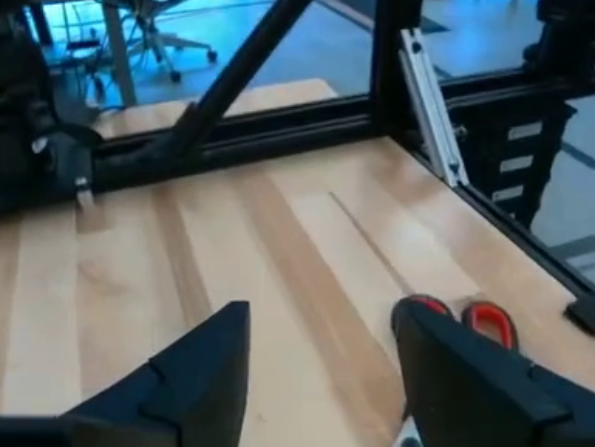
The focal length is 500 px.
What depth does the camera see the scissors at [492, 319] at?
31.7 centimetres
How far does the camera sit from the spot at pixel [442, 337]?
8.4 centimetres
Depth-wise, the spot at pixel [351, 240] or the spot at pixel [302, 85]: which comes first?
the spot at pixel [351, 240]
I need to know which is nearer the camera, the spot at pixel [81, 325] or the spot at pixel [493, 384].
the spot at pixel [493, 384]
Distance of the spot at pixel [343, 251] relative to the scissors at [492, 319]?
11.7 centimetres
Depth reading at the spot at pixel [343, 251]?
38.3 centimetres
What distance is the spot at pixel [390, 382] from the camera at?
28.5 centimetres
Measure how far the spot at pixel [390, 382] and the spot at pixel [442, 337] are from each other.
21.5 centimetres
